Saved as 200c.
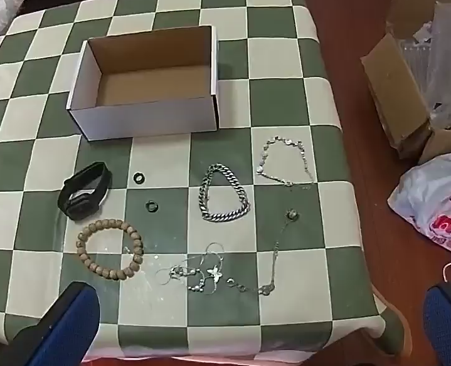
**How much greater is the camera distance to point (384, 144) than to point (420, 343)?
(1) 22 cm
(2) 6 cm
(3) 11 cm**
(1)

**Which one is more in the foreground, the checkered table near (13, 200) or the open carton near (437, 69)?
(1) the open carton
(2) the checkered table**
(2)

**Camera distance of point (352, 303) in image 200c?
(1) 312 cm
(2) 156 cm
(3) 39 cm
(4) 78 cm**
(3)

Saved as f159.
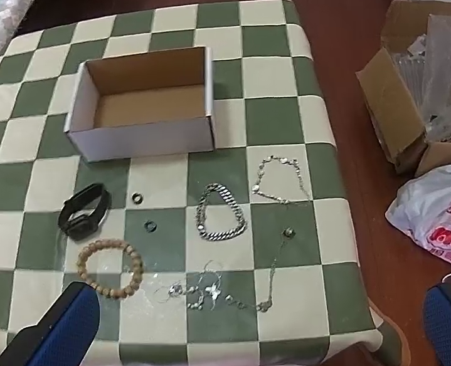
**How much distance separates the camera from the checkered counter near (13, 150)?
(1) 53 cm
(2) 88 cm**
(1)

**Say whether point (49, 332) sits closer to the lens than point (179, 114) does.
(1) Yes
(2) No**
(1)

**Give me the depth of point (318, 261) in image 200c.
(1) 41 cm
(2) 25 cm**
(1)

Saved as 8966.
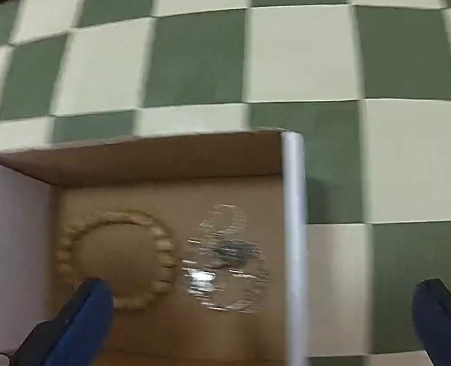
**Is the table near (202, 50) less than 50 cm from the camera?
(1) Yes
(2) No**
(1)

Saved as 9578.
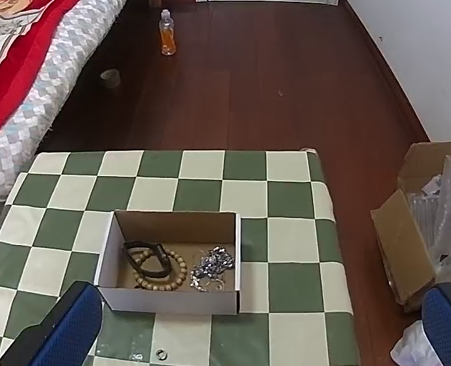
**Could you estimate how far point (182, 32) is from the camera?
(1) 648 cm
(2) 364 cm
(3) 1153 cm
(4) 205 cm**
(4)

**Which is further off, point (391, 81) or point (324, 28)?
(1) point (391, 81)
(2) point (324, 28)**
(2)

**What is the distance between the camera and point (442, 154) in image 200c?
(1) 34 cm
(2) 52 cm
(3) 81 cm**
(3)

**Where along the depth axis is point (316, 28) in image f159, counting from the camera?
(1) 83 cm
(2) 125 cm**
(2)

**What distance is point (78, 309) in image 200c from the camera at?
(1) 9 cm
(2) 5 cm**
(1)

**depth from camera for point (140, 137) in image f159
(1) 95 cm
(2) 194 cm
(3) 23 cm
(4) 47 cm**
(4)

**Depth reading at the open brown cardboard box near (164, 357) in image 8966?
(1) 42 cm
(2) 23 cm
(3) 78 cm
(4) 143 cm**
(2)

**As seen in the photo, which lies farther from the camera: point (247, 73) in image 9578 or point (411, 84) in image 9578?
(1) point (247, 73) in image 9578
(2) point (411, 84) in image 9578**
(1)

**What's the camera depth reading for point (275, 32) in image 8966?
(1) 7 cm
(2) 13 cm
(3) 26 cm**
(3)

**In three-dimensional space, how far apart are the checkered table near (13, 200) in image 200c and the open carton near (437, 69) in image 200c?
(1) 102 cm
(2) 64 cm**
(1)

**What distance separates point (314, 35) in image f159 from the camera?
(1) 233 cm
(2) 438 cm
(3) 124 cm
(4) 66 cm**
(3)

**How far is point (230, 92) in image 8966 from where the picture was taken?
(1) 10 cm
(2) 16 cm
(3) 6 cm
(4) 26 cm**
(4)

